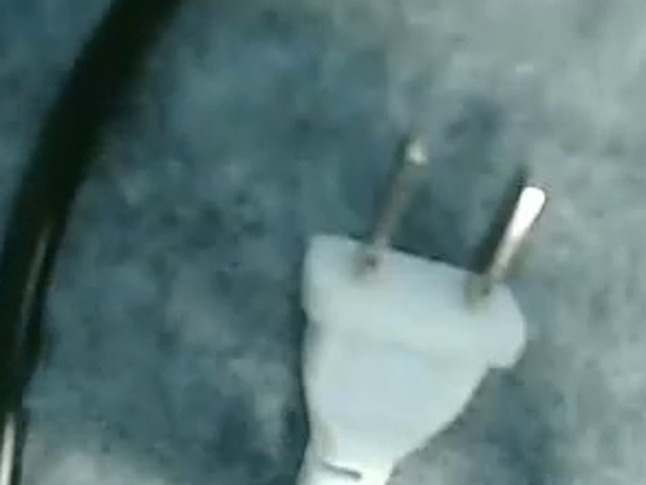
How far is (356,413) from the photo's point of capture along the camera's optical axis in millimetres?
120

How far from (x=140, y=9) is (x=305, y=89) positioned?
2.0 centimetres

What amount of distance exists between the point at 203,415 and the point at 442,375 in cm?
3.1

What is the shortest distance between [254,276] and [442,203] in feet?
0.080

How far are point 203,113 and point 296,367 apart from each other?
33mm

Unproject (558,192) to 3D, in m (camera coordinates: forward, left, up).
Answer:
(0.115, -0.027, 0.006)

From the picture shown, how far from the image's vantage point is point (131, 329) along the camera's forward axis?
0.125 m

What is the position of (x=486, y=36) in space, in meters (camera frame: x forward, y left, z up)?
(0.111, -0.018, 0.022)

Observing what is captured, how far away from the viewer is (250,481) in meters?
0.128

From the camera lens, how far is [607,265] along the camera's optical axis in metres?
0.117

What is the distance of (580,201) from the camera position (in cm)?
11.6

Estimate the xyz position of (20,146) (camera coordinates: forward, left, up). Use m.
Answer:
(0.120, 0.035, 0.011)

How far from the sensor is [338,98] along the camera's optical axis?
0.376 ft

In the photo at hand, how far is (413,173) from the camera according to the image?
0.116 meters

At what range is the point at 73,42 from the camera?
0.117m

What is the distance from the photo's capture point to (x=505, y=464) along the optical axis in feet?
0.409

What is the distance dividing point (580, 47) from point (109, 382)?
2.74 inches

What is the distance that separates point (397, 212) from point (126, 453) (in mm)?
47
